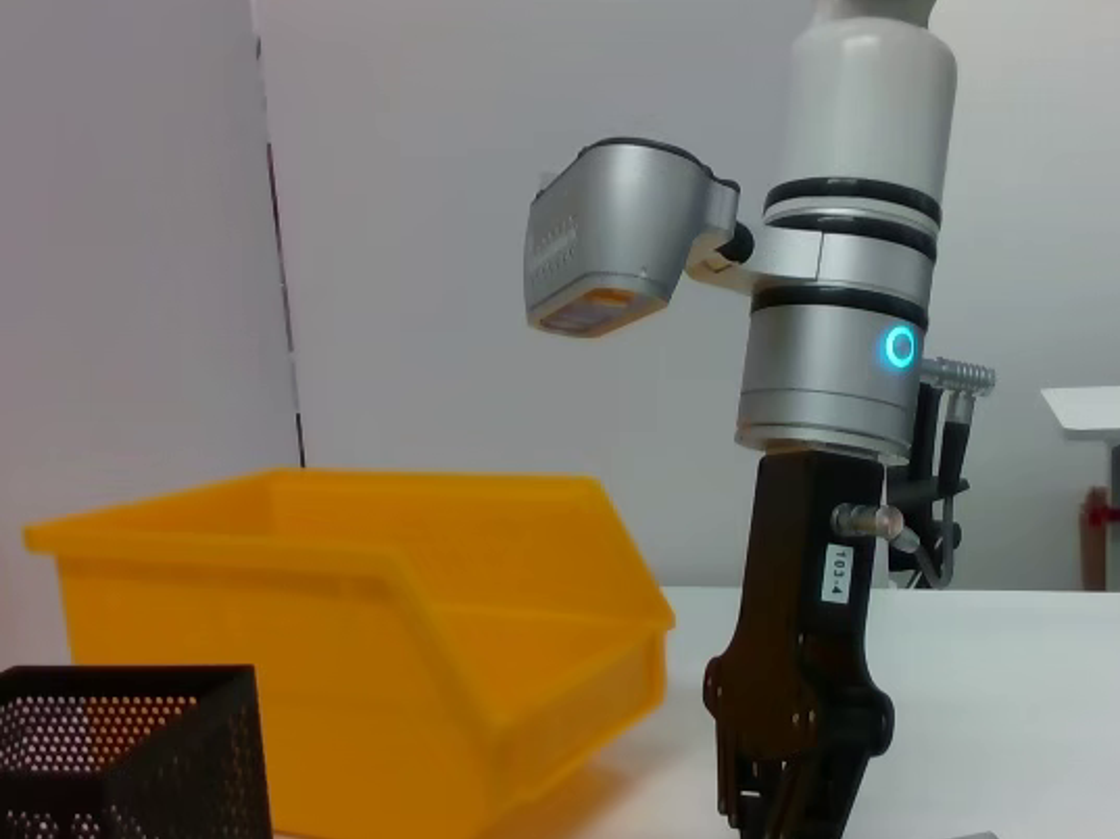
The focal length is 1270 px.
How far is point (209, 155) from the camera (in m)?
0.780
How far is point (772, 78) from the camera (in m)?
0.776
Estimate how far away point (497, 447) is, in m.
0.861
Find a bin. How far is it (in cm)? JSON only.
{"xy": [470, 604], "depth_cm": 57.2}
